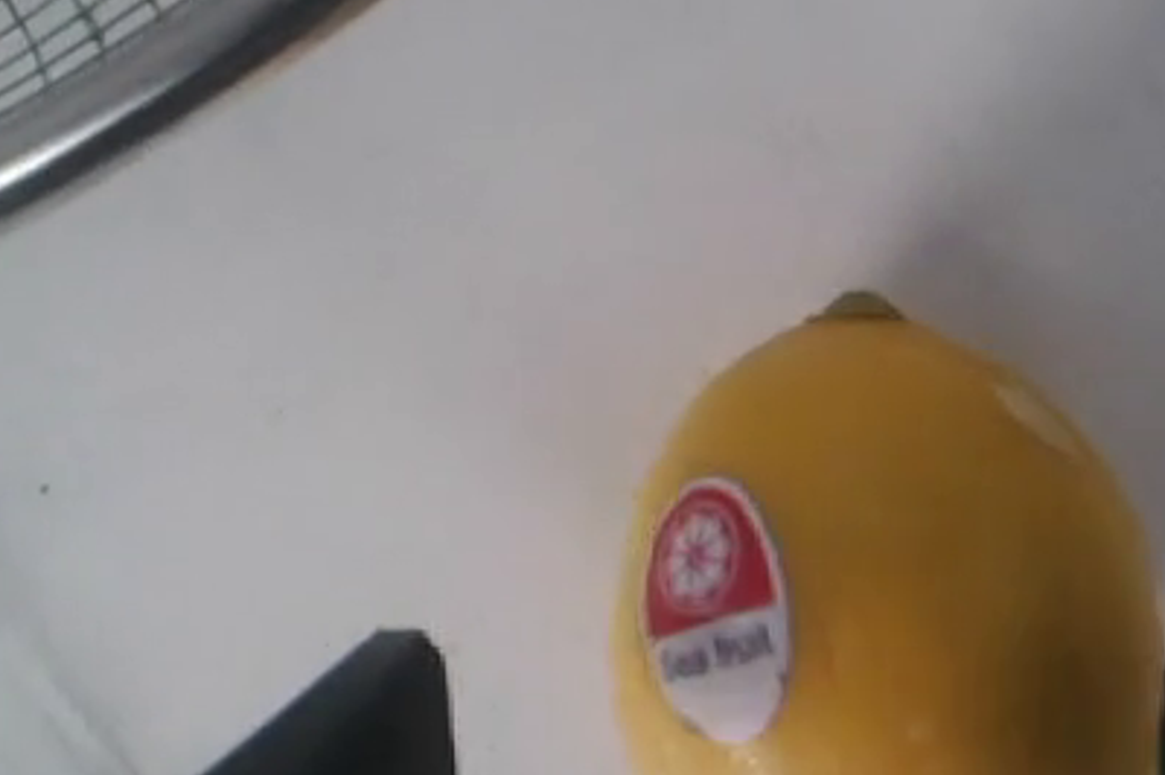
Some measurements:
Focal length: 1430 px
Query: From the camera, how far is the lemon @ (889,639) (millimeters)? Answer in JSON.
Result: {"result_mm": 122}
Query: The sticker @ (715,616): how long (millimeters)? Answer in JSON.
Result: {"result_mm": 23}
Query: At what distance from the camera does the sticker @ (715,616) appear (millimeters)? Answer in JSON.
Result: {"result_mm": 127}
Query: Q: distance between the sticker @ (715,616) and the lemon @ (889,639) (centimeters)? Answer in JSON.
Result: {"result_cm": 1.6}
